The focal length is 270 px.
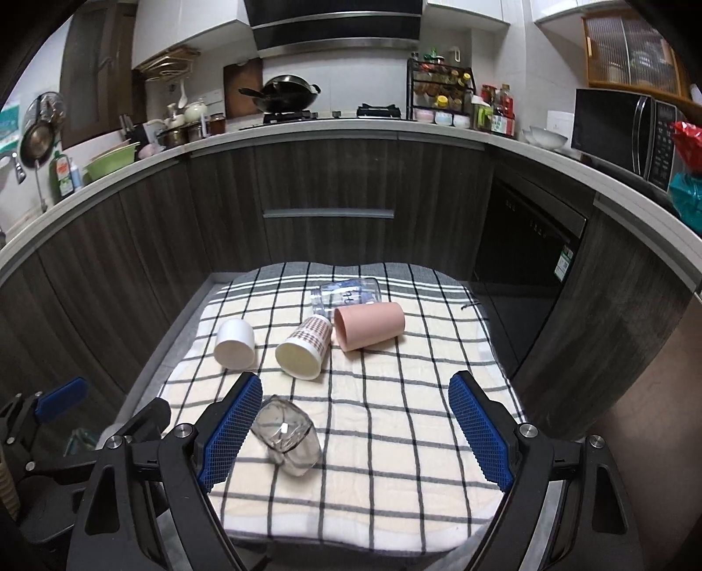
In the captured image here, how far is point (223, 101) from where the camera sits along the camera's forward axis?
1220 mm

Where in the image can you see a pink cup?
[369,325]

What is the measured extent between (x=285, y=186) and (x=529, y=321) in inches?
42.37

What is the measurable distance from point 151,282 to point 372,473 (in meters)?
1.117

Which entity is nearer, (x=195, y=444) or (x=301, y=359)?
(x=195, y=444)

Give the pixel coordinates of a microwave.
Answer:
(623,128)

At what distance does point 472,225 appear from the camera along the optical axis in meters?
1.106

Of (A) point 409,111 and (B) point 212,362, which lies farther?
(A) point 409,111

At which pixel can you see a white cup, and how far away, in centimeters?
[235,345], 38.4 centimeters

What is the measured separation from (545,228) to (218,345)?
2.687ft

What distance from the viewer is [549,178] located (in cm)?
54.6

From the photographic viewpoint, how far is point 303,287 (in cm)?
59.9

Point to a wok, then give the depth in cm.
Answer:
(281, 95), 94.4 cm

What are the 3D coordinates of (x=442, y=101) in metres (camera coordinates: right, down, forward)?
(0.428, -0.996, 1.020)

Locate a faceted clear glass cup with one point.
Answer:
[288, 435]

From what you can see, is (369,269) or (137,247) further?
(137,247)

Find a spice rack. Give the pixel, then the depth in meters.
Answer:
(439, 95), 1.079 meters

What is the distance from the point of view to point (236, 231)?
1228 millimetres

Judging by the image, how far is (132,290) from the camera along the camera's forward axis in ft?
2.590

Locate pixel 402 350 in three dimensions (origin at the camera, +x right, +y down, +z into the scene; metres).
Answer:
(0.081, 0.083, 0.457)

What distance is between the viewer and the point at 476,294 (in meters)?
1.184

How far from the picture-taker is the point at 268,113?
1.068 m

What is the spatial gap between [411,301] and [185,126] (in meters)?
1.722
